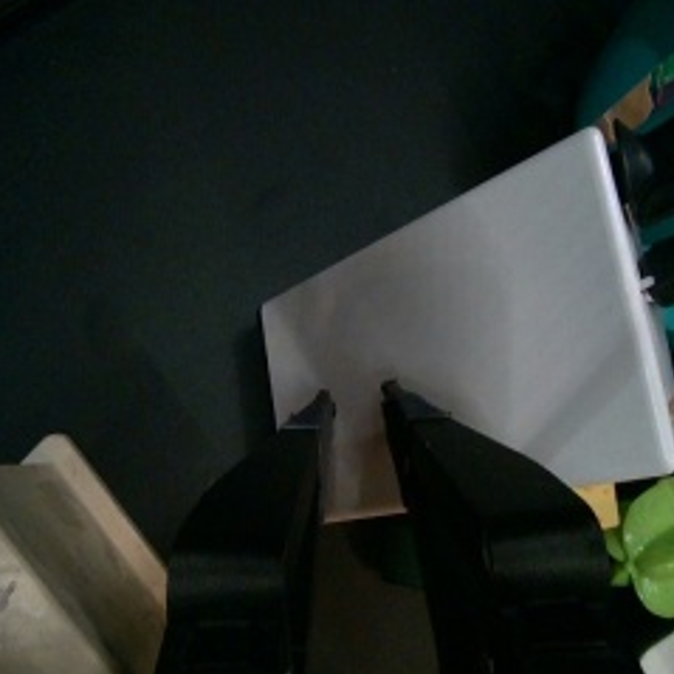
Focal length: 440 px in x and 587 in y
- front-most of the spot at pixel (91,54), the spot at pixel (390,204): the spot at pixel (91,54)
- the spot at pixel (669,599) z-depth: 21.2cm
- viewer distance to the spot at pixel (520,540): 7.1cm
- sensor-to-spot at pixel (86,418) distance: 16.5cm
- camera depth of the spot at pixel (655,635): 21.4cm
